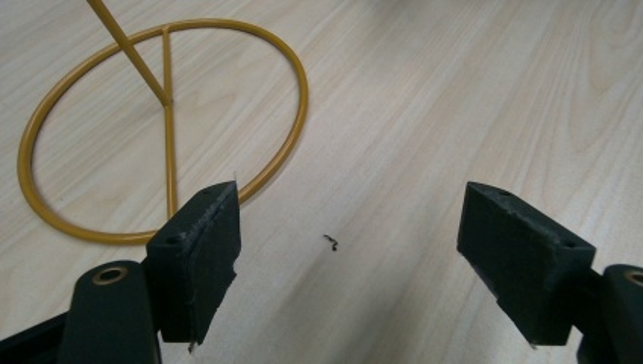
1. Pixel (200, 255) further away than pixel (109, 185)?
nope
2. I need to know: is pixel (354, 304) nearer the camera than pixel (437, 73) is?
yep
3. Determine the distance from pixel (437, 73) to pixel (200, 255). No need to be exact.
16 centimeters
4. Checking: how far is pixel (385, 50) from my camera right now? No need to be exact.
20 centimeters
